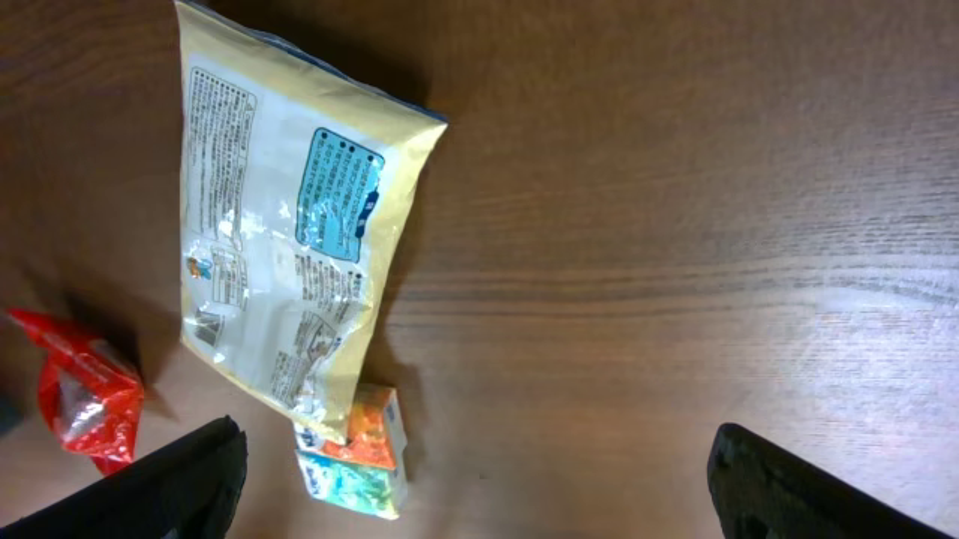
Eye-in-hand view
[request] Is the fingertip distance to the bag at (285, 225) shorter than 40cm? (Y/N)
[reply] Y
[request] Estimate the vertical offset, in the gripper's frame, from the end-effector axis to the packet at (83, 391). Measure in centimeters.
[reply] down 15.8cm
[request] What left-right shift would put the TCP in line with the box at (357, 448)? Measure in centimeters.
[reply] left 7.8cm
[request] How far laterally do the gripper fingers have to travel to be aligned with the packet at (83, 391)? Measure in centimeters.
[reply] left 28.9cm
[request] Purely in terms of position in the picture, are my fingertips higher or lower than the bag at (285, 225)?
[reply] lower
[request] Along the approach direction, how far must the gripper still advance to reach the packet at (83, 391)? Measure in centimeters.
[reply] 21.0cm
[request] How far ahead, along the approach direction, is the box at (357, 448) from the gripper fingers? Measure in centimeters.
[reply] 16.8cm
